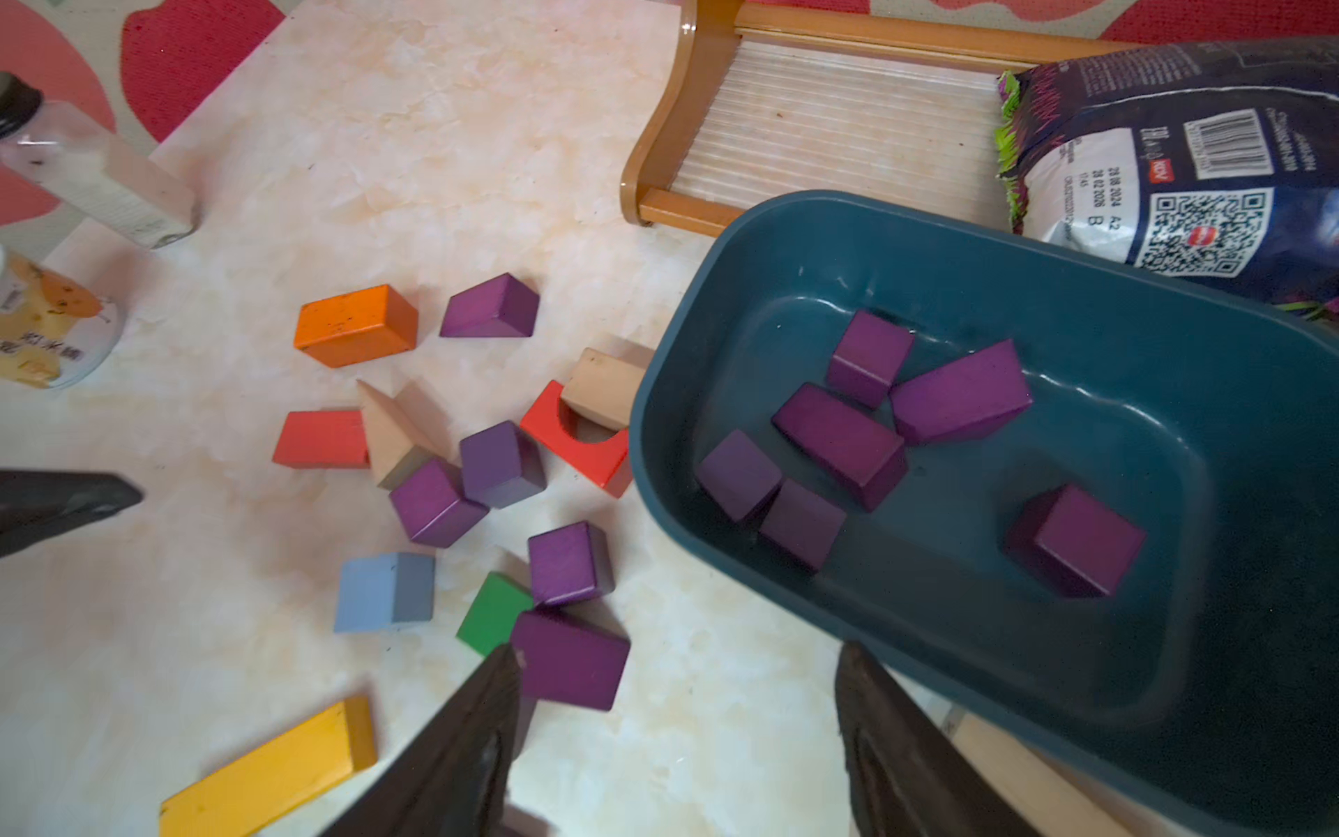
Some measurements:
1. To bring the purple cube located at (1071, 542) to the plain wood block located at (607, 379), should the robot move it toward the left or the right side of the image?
left
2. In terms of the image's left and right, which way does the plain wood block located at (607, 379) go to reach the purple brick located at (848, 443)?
right
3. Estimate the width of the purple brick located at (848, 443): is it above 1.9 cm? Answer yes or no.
Yes
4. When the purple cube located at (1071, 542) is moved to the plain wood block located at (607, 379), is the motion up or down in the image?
up
